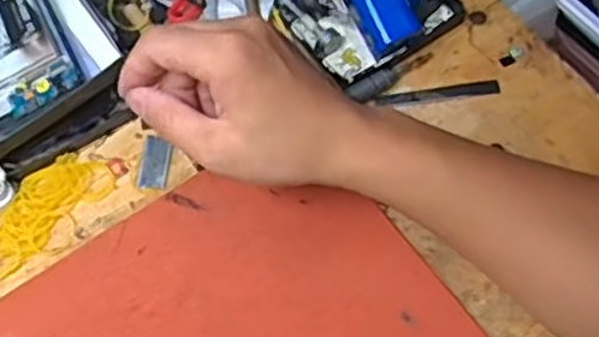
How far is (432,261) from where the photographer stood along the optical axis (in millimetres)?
439

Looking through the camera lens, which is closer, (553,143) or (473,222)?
(473,222)

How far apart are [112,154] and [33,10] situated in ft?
0.33

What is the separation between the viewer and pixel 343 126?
0.39 meters

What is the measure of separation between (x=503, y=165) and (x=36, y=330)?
0.29 meters

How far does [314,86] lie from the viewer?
398 millimetres

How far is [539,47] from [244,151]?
0.23m

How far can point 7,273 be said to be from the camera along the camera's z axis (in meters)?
0.47

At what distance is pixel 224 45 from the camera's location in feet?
1.24

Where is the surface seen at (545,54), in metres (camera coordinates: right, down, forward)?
(0.167, -0.077, 0.496)

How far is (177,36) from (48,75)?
12.4cm

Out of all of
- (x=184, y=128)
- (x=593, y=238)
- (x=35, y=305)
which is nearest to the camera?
(x=593, y=238)

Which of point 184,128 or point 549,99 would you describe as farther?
point 549,99

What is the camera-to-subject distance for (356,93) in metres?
0.49

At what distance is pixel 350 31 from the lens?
0.52 m

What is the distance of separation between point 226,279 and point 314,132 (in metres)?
0.12

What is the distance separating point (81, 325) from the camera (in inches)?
17.56

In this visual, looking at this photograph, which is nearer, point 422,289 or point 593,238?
point 593,238

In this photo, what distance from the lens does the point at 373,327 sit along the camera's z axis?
1.382 ft

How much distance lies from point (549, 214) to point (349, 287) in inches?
5.04

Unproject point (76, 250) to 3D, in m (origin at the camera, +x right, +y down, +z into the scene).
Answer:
(-0.138, 0.052, 0.473)

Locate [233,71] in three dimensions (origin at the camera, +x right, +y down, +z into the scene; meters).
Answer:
(-0.032, -0.048, 0.378)

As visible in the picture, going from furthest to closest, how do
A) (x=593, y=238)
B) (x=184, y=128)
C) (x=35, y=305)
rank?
(x=35, y=305) > (x=184, y=128) > (x=593, y=238)
